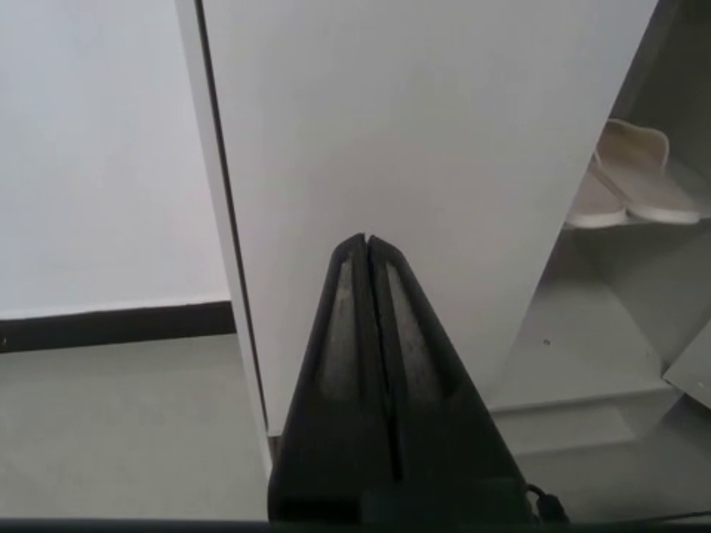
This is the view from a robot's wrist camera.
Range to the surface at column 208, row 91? 10.1 in.
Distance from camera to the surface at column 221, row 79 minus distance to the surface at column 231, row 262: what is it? -3.2 in.
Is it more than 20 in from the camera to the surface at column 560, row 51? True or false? False.
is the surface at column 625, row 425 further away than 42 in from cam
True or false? False.
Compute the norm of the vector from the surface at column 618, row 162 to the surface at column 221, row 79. 18.9 in.
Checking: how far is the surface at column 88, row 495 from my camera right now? 25.0 in.
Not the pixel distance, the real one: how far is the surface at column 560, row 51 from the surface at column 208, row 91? 8.1 in.
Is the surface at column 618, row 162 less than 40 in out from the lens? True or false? True.
